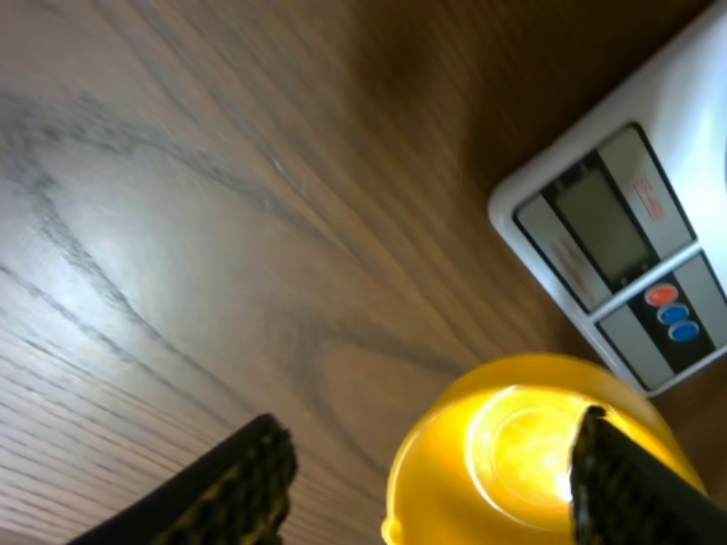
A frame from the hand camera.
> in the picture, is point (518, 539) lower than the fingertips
yes
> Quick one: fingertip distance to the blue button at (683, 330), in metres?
0.183 m
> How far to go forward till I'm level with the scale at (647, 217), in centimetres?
11.3 cm
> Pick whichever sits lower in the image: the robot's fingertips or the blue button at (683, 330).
the robot's fingertips
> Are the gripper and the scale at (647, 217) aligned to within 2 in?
no
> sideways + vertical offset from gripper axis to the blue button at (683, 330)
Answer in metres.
0.120 m to the right; 0.056 m down
